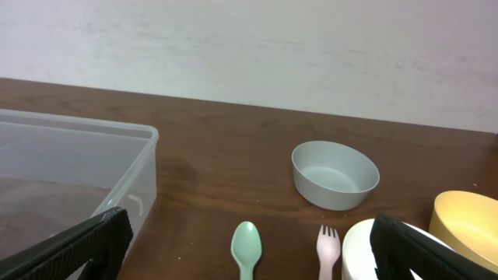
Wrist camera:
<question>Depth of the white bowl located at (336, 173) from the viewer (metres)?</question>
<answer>0.403</answer>
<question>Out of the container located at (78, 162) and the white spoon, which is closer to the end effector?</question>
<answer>white spoon</answer>
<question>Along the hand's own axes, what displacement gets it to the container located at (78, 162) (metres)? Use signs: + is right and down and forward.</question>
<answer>[-0.214, 0.088, 0.204]</answer>
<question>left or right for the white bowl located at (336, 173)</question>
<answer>right</answer>
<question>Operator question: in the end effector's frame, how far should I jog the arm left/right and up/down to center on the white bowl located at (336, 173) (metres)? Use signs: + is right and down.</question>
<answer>[0.142, 0.147]</answer>
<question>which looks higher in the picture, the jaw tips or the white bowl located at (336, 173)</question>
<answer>the white bowl located at (336, 173)</answer>
